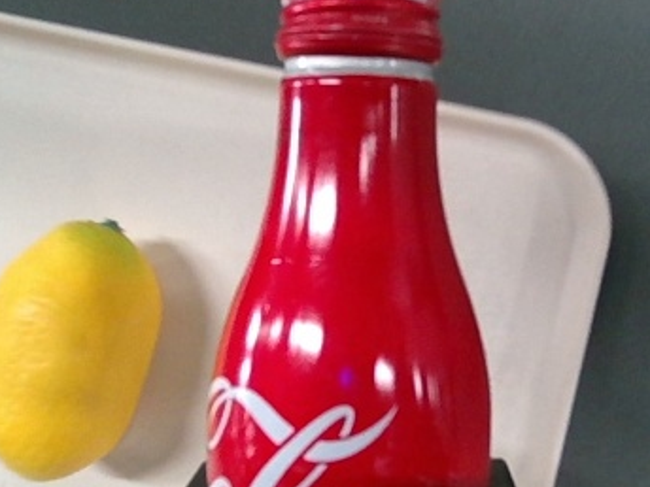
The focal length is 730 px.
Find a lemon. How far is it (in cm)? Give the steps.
Position in the image: (68, 331)
Opposite edges: (24, 474), (103, 222)
Span in pixels = √((103 - 24)² + (474 - 222)²) = 264 px
Actual span ≈ 7.4 cm
Depth = focal length × actual span / span in pixels = 730 × 7.4 / 264 = 20.5 cm
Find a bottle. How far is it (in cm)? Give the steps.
Position in the image: (350, 397)
Opposite edges: (227, 320), (475, 320)
Span in pixels = 475 - 227 = 248 px
Actual span ≈ 4.0 cm
Depth = focal length × actual span / span in pixels = 730 × 4.0 / 248 = 11.8 cm
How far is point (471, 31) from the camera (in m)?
0.25
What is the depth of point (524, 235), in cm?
24.1
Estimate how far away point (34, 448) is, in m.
0.20
